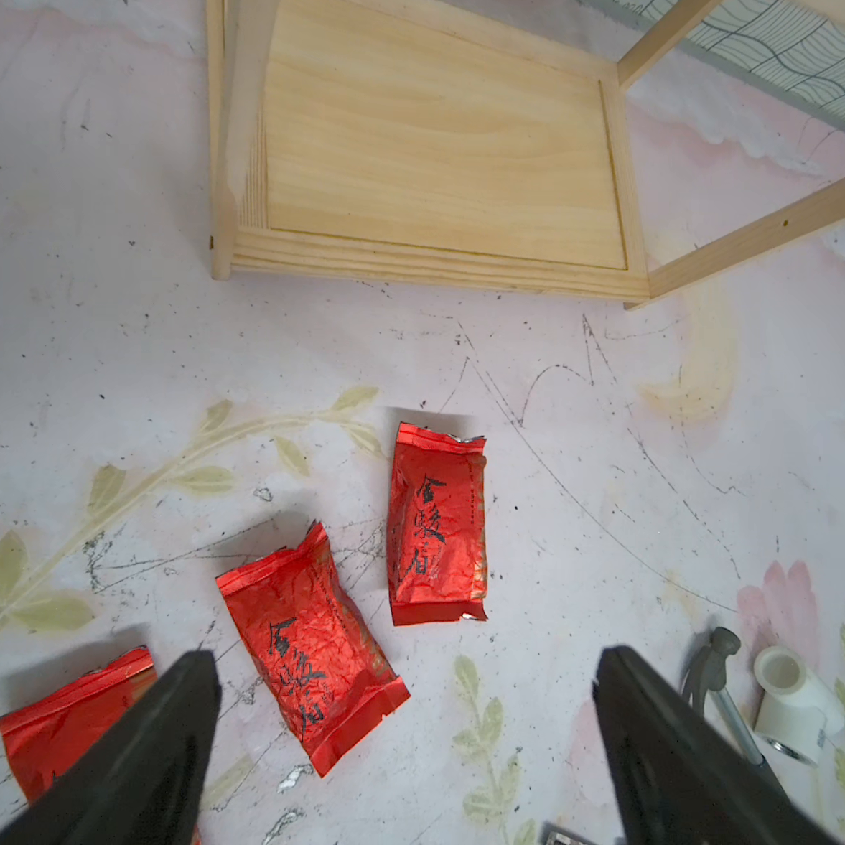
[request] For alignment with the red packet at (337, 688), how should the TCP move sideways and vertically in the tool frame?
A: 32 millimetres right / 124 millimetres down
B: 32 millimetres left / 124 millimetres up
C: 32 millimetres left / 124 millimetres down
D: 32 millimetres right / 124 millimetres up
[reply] C
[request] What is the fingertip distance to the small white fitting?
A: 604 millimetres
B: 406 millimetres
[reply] B
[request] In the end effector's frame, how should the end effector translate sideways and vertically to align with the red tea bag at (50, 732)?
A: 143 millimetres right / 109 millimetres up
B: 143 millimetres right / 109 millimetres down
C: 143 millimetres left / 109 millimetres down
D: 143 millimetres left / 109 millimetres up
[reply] C
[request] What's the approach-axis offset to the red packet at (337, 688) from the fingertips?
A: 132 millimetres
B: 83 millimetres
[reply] B
